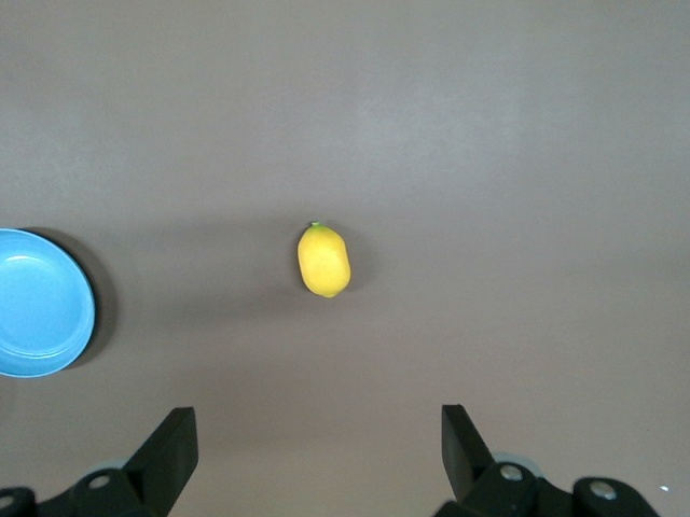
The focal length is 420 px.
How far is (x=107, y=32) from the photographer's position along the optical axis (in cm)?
49.1

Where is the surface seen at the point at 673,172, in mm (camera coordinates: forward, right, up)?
(520, 410, 110)

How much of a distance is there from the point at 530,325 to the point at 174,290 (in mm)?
482

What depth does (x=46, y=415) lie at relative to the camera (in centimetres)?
59.3

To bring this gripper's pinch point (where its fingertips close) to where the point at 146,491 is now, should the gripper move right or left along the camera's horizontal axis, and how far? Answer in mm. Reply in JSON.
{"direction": "left", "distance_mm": 44}

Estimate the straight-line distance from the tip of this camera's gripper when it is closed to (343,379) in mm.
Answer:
429

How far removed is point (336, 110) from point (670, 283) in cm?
49.3

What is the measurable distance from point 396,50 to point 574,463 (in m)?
0.622

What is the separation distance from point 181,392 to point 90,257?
221 mm

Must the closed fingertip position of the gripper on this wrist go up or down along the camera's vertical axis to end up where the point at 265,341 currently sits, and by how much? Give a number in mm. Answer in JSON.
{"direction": "down", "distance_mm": 52}

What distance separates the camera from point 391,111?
1.665 ft

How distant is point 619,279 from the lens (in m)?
0.549

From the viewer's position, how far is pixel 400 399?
58.5 cm

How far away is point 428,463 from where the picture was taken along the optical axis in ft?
1.986

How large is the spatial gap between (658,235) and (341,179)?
41.7 centimetres

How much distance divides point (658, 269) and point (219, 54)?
62.2 cm

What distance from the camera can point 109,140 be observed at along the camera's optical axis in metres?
0.516

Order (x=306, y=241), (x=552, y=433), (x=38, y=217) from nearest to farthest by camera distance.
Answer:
(x=306, y=241) → (x=38, y=217) → (x=552, y=433)

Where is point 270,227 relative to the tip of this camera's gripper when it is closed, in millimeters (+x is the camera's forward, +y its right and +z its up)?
(374, -89, 102)

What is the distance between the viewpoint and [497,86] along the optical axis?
50.1 centimetres

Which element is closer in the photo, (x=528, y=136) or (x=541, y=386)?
(x=528, y=136)

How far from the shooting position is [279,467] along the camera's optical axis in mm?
608

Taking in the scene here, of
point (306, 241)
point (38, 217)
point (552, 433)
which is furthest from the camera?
point (552, 433)

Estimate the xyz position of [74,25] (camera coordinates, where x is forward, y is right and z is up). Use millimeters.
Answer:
(489, -323, 278)

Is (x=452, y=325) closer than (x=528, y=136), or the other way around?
(x=528, y=136)

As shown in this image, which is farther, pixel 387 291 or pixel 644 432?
pixel 644 432

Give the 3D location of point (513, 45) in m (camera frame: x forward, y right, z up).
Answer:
(0.492, 0.197, 0.255)
